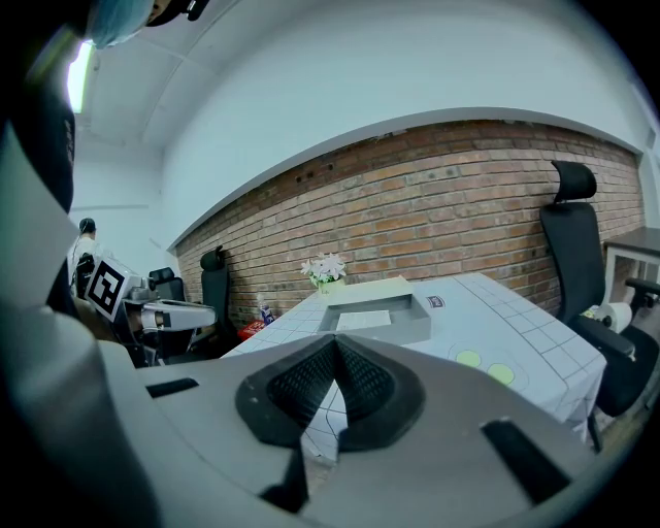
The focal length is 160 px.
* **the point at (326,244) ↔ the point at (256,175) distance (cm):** 55.4
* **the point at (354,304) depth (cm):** 42.7
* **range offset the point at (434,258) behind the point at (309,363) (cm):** 54.5
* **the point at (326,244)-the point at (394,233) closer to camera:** point at (394,233)
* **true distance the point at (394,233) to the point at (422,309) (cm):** 43.2
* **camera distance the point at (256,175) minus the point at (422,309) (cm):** 43.9
